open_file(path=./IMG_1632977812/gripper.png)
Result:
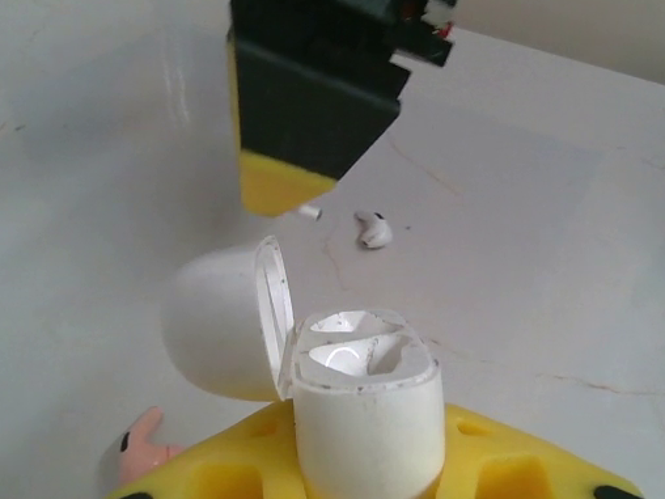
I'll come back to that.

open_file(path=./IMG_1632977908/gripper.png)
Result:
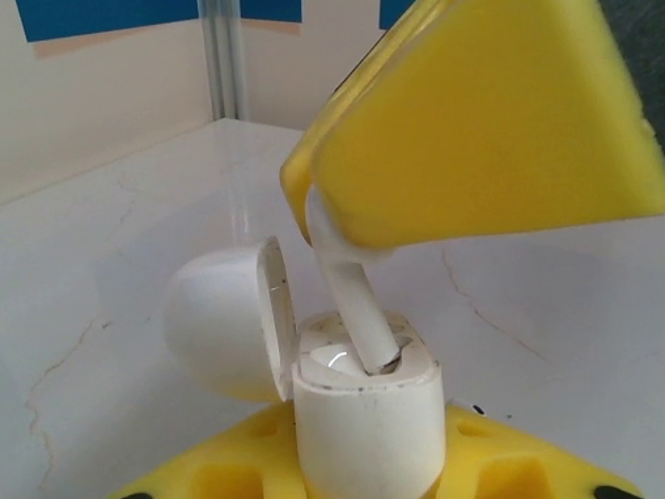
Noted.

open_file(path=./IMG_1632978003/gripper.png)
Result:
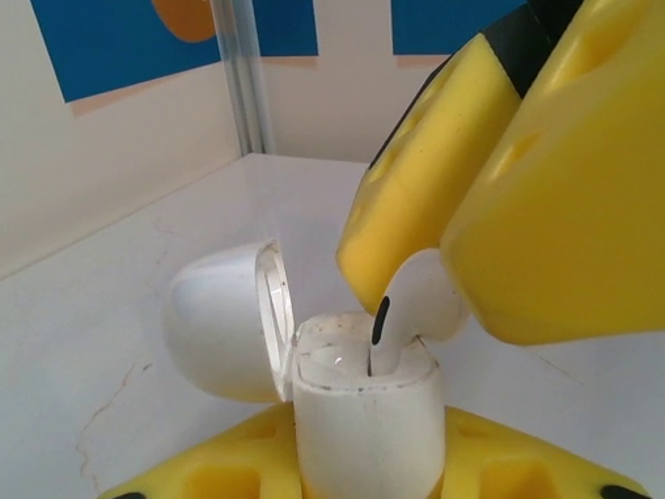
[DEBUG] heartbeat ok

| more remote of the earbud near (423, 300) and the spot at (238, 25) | The spot at (238, 25). |
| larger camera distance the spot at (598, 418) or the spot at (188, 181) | The spot at (188, 181). |
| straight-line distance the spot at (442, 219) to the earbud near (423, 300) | 0.033 meters. |
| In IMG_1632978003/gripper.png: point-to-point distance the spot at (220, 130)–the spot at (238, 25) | 0.148 meters. |
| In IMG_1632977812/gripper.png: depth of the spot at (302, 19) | 0.161 meters. |
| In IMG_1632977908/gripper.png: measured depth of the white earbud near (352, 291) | 0.070 meters. |
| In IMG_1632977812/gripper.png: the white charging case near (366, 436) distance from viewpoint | 0.060 meters. |
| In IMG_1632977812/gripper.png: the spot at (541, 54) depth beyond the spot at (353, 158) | 0.355 meters. |
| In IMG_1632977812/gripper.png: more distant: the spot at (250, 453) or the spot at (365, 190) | The spot at (365, 190). |
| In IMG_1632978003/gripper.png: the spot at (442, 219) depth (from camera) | 0.103 meters. |
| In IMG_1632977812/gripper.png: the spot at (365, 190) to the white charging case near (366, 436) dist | 0.264 meters. |
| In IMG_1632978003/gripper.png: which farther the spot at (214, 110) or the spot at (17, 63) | The spot at (214, 110). |
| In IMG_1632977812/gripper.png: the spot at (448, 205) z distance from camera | 0.313 meters. |
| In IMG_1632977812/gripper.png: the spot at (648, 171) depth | 0.374 meters. |
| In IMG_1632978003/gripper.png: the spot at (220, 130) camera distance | 0.756 meters. |
